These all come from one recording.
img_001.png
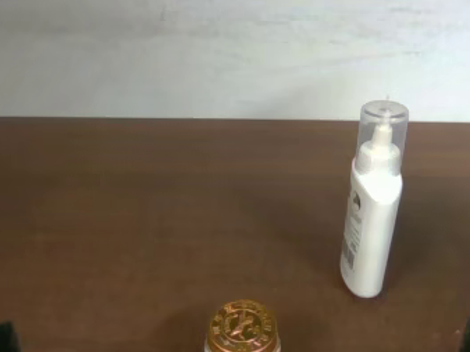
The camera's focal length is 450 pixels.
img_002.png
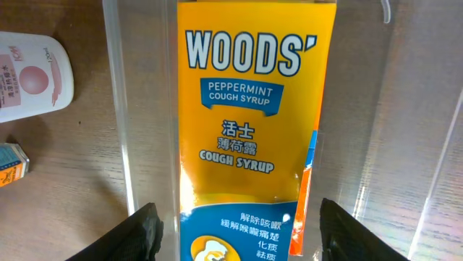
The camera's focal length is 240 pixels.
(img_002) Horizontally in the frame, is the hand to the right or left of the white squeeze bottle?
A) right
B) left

A

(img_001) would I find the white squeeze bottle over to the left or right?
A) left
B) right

B

